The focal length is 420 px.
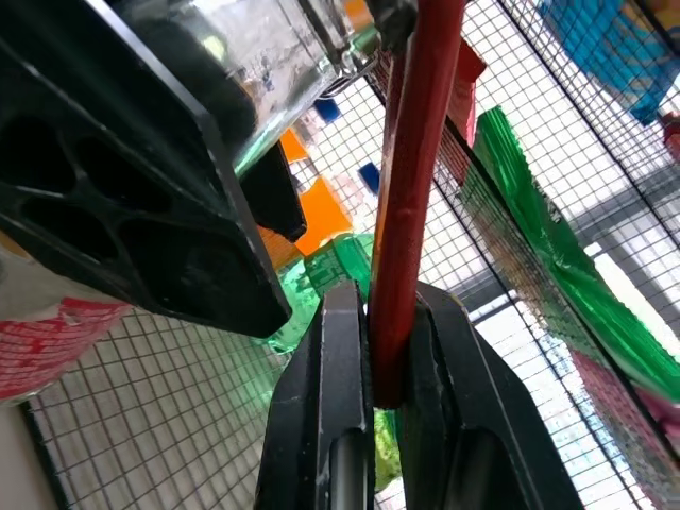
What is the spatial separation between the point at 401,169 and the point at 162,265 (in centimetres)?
4.1

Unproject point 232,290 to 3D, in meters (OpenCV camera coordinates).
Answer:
(-0.017, 0.006, 0.071)

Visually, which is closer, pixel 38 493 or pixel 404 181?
pixel 404 181

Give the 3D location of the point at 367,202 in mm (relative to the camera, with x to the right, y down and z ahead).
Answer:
(29, -46, 359)

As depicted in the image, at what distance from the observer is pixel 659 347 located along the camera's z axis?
0.544 ft

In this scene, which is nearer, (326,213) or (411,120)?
(411,120)

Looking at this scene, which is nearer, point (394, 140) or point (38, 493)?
point (394, 140)

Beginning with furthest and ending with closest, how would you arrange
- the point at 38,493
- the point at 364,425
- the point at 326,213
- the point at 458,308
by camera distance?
1. the point at 326,213
2. the point at 38,493
3. the point at 458,308
4. the point at 364,425

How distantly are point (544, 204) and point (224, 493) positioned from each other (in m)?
0.210

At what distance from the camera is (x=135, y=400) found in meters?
0.199

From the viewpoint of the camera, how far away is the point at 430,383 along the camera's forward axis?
0.067m

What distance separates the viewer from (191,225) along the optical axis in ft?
0.202

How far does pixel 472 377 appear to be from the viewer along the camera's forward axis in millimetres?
65

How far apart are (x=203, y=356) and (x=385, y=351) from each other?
215 millimetres

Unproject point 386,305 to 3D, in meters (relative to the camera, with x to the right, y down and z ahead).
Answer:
(0.009, 0.008, 0.073)

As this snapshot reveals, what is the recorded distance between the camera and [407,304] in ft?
0.238

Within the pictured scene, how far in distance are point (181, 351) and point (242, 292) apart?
196mm

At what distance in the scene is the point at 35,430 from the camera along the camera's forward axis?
0.496 ft

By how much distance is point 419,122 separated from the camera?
6.6cm

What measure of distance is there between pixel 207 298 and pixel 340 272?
238 mm

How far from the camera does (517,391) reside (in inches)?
2.56

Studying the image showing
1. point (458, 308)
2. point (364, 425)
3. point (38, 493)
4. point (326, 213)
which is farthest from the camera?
point (326, 213)

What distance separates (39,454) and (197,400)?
0.093 metres
